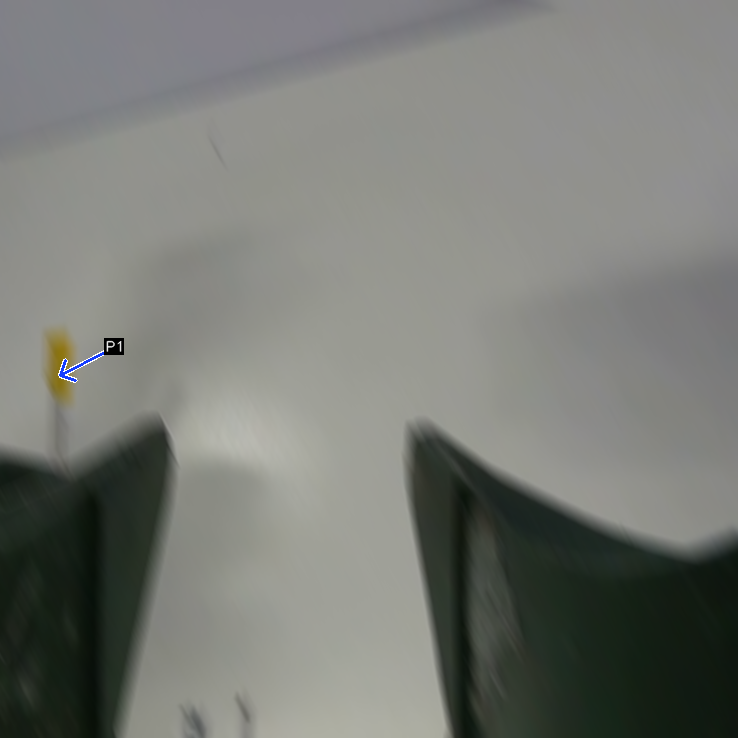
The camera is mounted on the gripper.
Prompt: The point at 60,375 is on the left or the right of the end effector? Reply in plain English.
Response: I'm going with left.

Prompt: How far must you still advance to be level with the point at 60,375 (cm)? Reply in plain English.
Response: Roughly 19.2 cm.

